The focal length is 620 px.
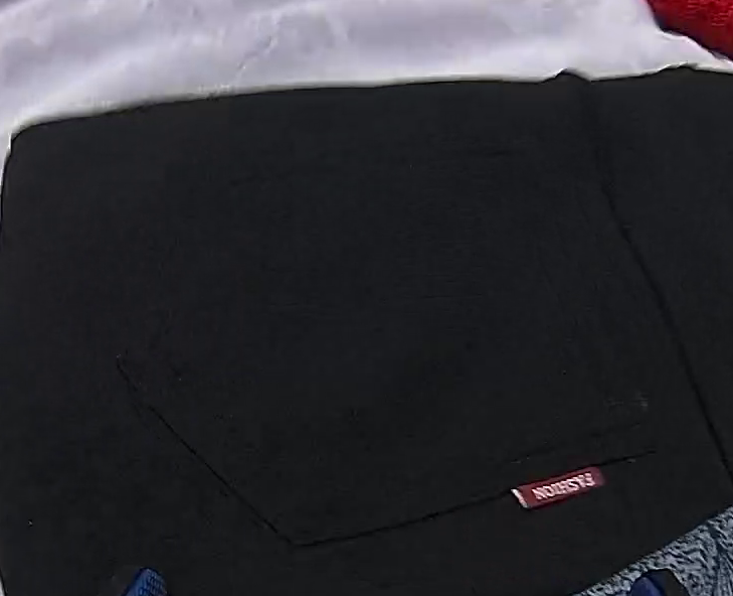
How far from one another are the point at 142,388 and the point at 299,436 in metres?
0.03

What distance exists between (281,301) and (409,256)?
34 millimetres

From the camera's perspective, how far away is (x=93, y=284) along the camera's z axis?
13.3 centimetres

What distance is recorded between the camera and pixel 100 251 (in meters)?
0.14

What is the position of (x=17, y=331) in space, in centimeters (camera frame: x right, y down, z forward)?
(-7.9, 0.5, 12.6)

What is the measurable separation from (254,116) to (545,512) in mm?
129

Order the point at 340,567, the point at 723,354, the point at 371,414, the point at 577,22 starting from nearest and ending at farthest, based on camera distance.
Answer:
the point at 340,567, the point at 371,414, the point at 723,354, the point at 577,22

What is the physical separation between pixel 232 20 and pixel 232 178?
163 millimetres

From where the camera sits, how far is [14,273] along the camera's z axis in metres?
0.14

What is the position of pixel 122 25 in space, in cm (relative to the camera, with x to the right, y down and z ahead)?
(-11.9, -13.7, 26.8)

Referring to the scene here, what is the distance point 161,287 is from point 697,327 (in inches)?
5.43

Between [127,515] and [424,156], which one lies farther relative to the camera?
[424,156]

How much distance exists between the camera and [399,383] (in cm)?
12.8

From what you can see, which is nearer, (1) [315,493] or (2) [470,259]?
(1) [315,493]

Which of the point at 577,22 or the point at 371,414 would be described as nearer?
the point at 371,414

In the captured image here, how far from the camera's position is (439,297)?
0.14m

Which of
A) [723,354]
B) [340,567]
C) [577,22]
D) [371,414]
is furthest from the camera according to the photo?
[577,22]

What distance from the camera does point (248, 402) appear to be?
121mm

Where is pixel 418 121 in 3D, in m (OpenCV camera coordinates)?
(0.015, -0.052, 0.176)

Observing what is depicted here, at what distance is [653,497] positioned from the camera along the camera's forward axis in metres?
0.12

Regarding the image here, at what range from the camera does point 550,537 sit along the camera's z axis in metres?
0.11

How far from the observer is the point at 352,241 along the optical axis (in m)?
0.15

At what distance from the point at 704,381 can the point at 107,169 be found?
167mm
